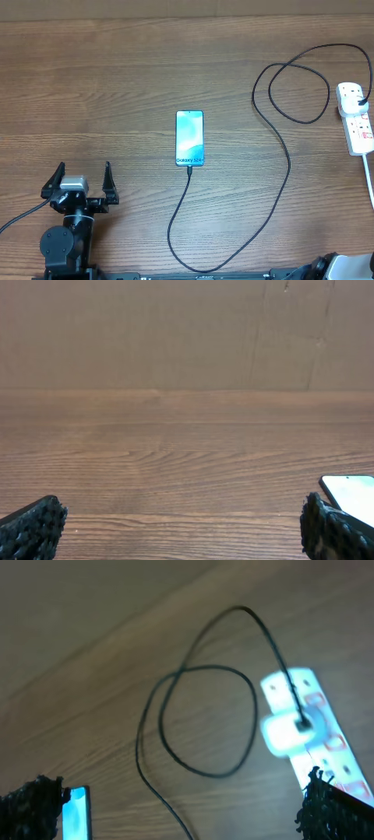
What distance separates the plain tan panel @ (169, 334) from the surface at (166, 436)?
25.5 centimetres
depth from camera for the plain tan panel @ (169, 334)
57.1 centimetres
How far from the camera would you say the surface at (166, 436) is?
44.7 centimetres
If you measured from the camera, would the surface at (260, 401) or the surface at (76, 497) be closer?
The surface at (76, 497)
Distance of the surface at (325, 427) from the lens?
48.0 centimetres
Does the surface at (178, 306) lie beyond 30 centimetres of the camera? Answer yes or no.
Yes
